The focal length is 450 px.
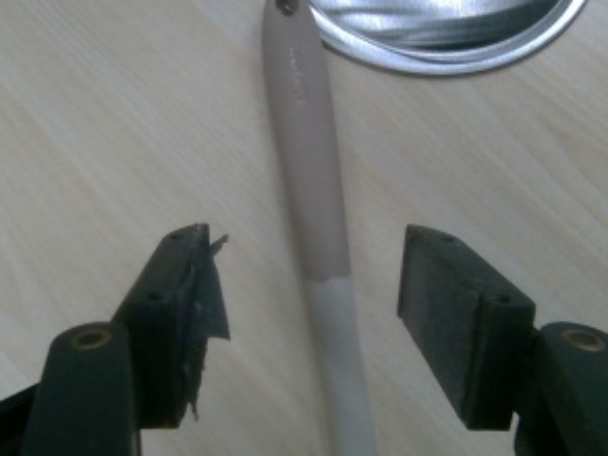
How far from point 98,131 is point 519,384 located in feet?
0.537

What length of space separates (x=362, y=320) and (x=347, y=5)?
0.415ft

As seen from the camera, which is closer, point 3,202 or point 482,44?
point 3,202

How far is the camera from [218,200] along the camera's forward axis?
0.551 feet

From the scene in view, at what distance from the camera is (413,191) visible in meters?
0.173

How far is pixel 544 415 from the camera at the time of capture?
0.223ft

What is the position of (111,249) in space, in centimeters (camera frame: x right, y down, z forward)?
(-7.1, 0.8, 16.1)

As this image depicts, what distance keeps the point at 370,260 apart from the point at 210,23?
0.386 feet

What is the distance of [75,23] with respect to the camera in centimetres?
18.3

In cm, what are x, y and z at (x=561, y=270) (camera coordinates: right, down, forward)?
(9.1, 1.5, 16.9)

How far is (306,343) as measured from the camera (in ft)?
0.516

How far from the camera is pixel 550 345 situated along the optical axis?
6.9cm

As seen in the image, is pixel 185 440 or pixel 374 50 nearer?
pixel 185 440

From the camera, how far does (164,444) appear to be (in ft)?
0.480

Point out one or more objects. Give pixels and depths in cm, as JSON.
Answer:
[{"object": "two-tone utensil handle", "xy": [322, 237], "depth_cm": 16.2}]

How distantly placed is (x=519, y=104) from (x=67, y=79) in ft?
0.596

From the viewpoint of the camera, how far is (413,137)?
0.178 meters
